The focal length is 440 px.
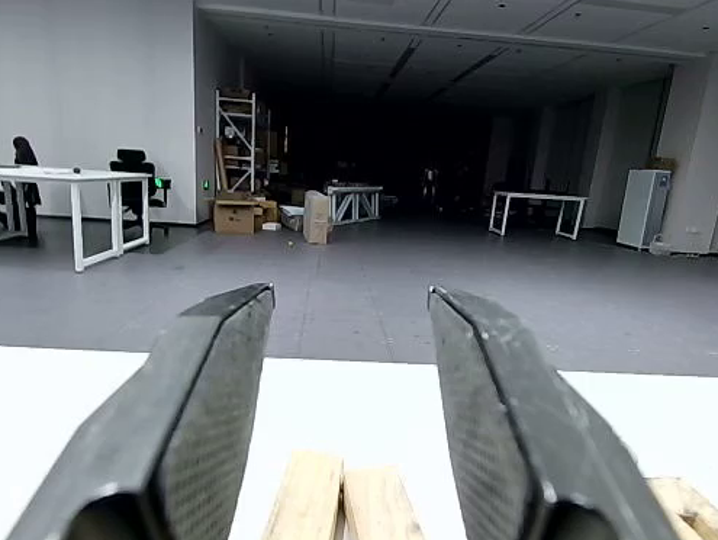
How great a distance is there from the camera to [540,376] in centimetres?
6.2

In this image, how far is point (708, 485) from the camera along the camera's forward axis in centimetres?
30.5

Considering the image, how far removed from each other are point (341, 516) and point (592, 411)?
23.8 cm

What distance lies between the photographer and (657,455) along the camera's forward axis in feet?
1.106

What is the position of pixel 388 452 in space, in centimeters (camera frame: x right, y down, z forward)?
(2.1, 13.4, 32.0)

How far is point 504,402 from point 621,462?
0.015 m

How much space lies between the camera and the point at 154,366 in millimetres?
65

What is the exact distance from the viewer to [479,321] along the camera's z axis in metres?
0.073

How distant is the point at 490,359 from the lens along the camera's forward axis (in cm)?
6.5

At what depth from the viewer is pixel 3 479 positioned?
0.272 meters

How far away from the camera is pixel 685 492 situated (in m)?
0.259

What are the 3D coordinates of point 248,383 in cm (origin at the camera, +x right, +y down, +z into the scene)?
(-2.1, 2.2, 8.3)

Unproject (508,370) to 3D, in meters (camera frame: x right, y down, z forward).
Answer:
(0.022, 0.015, 0.063)

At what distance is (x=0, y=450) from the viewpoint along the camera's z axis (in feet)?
0.983

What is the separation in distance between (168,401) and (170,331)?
0.58 inches
